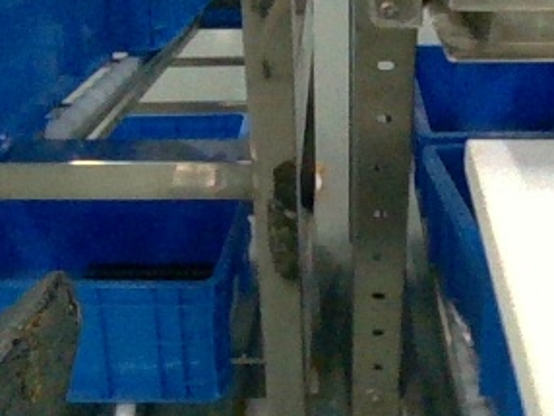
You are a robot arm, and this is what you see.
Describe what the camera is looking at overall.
The view shows a metal rack or frame with upright posts and cross rails in the middle. Blue plastic bins sit on both sides of it, and a flat white item lies at the right. A dark, worn piece, probably part of the gripper, pokes in at the lower left.

Which is the far one, the rack post at x=388, y=126 or the low blue crate at x=157, y=339?
low blue crate

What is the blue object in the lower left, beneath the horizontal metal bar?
A blue plastic bin

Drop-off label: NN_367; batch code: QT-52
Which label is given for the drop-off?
The drop-off label is NN_367.

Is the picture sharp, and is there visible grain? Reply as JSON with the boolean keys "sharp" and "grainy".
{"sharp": false, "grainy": true}

